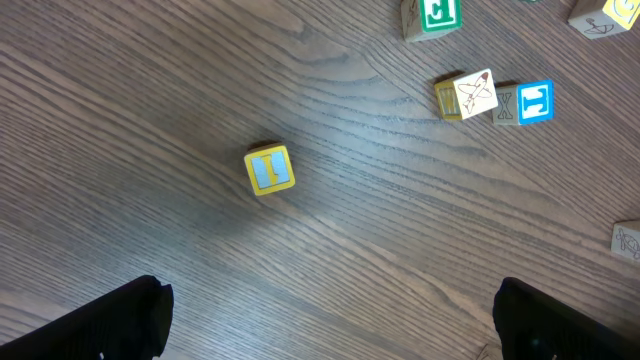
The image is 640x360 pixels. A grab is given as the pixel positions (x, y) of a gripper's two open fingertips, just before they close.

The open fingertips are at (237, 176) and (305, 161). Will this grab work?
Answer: Yes

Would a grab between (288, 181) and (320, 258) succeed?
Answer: No

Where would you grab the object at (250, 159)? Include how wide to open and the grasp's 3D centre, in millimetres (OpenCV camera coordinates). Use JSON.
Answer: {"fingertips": [[237, 174], [302, 155]], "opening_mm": 51, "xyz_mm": [-39, -12, 247]}

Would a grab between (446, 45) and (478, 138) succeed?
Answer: Yes

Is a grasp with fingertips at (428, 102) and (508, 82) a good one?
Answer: No

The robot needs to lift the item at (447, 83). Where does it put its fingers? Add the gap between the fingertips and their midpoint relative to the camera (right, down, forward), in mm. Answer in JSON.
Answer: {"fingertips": [[452, 61], [465, 127]], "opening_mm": 54, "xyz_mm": [110, -69, 259]}

